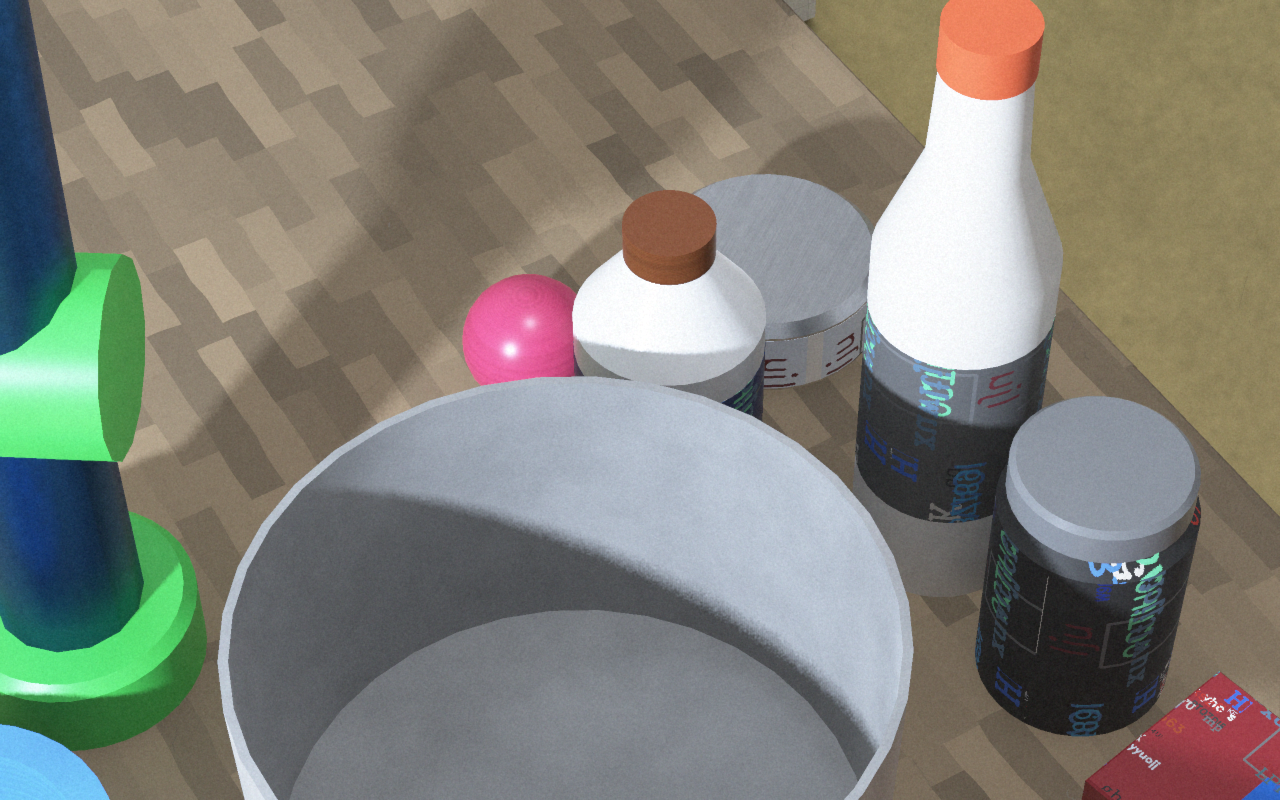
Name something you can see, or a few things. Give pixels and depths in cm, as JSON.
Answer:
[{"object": "bottle", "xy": [958, 305], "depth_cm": 86.8}]

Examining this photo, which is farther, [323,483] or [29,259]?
[323,483]

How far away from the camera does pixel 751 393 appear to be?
0.935 meters

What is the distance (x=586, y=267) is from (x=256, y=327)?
0.126 m

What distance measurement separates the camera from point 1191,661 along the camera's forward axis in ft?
3.129

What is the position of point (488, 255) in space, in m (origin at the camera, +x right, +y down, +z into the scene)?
(-0.058, -0.055, 1.084)

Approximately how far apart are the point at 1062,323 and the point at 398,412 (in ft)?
0.815

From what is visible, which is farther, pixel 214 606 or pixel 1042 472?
pixel 214 606

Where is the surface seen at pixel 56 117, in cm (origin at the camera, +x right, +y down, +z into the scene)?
(-23.3, -11.3, 113.8)

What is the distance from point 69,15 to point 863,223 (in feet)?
1.178

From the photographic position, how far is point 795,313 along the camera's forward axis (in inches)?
39.94

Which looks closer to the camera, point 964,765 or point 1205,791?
point 1205,791

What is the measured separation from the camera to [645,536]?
0.933 metres

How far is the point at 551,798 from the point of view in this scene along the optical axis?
91.4cm

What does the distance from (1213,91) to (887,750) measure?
1628mm

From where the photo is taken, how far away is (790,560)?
90.1 centimetres

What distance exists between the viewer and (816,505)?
0.871 metres

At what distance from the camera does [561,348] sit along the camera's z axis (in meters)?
1.002
